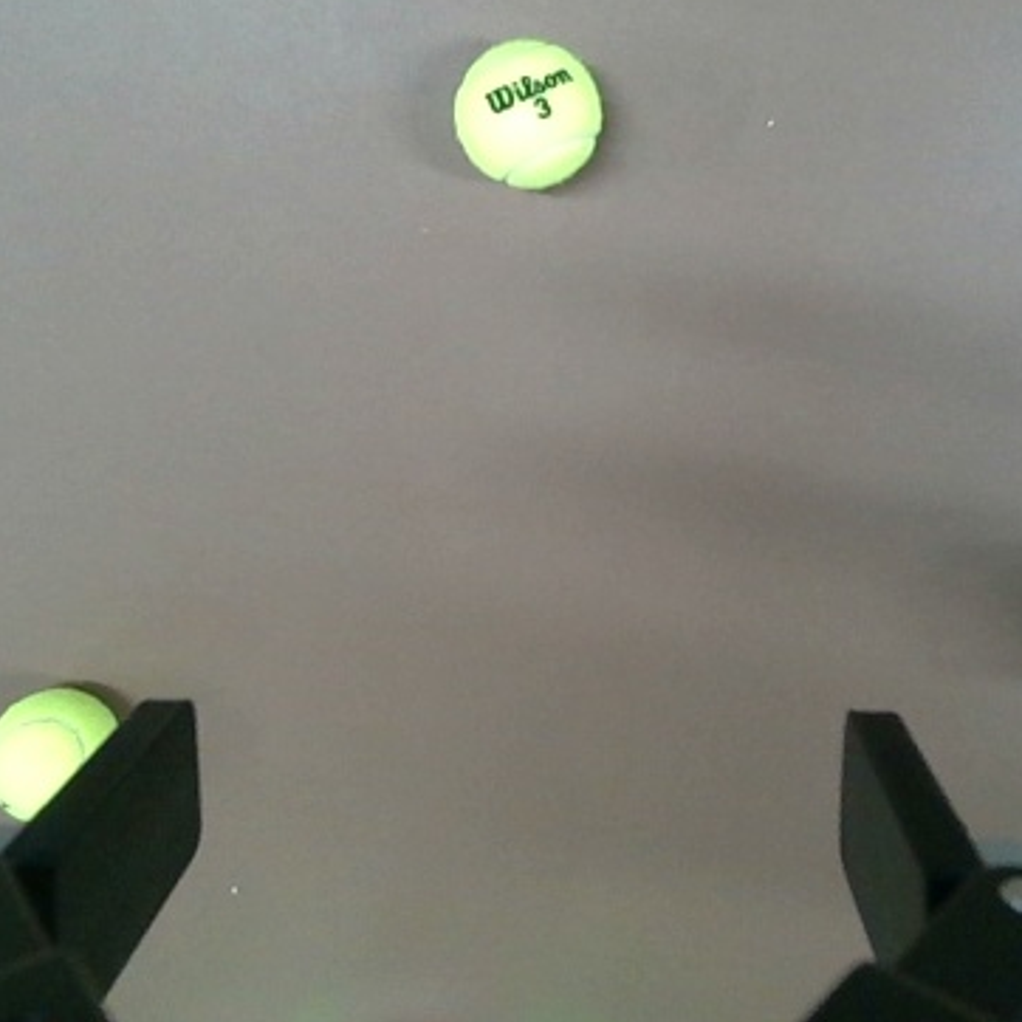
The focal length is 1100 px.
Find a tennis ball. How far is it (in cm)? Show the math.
Pixel: (529, 100)
Edges: (476, 62), (580, 166)
Apparent size = sqrt((580 - 476)^2 + (166 - 62)^2) = 147 px
True size: about 6.6 cm
Depth = focal length * true size / apparent size = 1100 * 6.6 / 147 = 49.4 cm
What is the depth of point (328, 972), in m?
0.649
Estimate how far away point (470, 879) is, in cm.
63.8
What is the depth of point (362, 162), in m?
0.551
